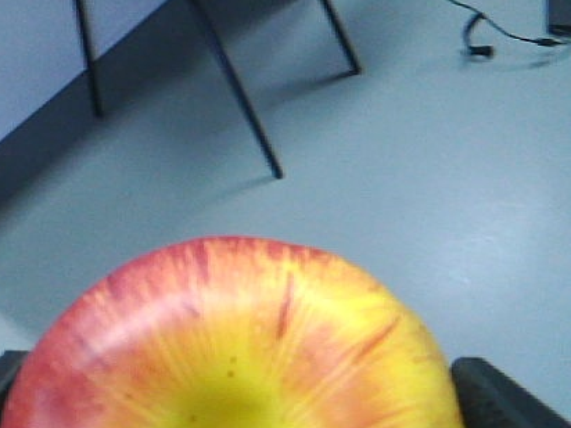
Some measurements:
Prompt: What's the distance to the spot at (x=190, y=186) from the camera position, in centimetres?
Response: 152.6 cm

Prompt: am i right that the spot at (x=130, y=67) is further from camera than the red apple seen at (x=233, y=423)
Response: yes

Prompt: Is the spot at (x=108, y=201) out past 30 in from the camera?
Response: yes

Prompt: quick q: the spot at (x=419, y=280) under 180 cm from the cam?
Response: yes

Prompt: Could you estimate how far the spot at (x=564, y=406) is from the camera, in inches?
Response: 46.5 in

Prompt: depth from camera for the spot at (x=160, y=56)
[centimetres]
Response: 176.7 cm

